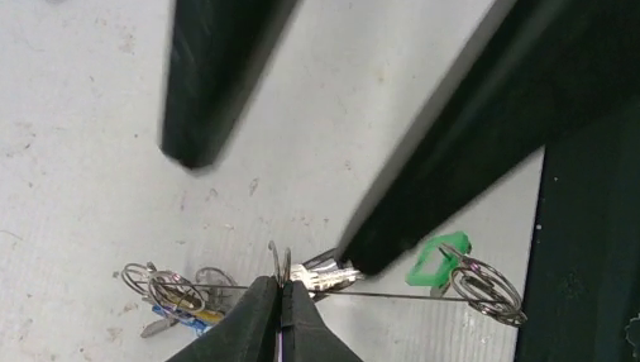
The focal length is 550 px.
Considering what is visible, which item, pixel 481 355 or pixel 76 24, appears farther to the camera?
pixel 76 24

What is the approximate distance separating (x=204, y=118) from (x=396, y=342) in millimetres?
234

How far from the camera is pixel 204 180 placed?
314mm

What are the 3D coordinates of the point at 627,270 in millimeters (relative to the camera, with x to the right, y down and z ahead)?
(165, 48, 294)

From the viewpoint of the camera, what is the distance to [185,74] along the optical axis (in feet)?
0.263

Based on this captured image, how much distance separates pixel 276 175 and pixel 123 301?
0.112 m

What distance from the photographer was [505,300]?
29.2cm

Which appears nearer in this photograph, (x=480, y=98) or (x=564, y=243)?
(x=480, y=98)

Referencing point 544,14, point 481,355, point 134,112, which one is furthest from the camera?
point 134,112

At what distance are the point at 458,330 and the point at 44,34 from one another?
0.303 m

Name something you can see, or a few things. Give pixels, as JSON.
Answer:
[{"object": "keyring", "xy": [387, 293]}]

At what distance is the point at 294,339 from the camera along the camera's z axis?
0.319 feet

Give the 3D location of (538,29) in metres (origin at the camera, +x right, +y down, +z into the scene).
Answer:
(0.024, -0.017, 0.063)

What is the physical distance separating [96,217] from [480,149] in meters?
0.283

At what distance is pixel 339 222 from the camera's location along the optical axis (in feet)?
1.004

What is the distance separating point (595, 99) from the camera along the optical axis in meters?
0.064

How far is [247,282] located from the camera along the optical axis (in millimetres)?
299

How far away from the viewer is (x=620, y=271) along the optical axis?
0.294 m
